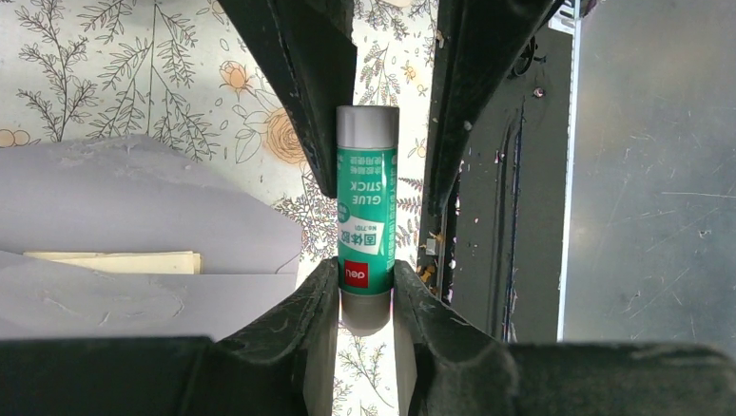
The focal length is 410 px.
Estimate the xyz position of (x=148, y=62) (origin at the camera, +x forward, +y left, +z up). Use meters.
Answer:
(0.260, 0.138, 0.092)

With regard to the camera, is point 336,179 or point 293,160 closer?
point 336,179

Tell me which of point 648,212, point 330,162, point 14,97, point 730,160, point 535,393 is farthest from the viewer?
point 730,160

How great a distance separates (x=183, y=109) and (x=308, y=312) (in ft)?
0.723

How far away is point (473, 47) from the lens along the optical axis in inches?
3.41

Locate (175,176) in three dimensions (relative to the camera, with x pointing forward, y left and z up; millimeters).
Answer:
(259, 121, 20)

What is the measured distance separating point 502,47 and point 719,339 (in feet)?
1.901

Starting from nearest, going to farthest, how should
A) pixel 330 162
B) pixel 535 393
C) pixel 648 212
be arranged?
pixel 535 393 < pixel 330 162 < pixel 648 212

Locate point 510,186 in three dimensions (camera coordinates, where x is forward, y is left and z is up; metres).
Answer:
(0.362, -0.126, 0.019)

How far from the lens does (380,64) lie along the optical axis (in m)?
0.322

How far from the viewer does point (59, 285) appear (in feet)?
0.771

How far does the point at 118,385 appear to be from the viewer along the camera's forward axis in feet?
0.103

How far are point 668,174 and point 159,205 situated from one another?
19.88 inches

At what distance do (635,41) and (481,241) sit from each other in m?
0.295

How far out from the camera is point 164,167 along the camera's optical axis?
0.843 feet

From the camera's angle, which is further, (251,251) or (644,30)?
(644,30)

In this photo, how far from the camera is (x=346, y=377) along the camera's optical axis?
298mm

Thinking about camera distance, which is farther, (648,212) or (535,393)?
(648,212)

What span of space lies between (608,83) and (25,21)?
0.478 m

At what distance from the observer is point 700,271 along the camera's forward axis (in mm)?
463

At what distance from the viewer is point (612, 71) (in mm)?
420

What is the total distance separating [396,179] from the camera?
5.14 inches

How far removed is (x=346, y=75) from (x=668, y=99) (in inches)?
18.87
